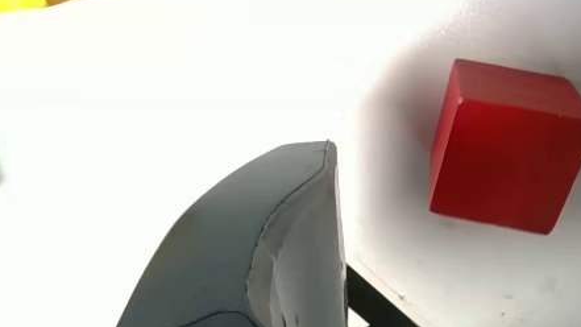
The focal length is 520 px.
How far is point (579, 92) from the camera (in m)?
0.164
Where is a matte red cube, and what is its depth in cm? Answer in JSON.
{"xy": [515, 128], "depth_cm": 14.7}
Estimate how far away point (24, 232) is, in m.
0.257
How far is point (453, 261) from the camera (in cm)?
22.3
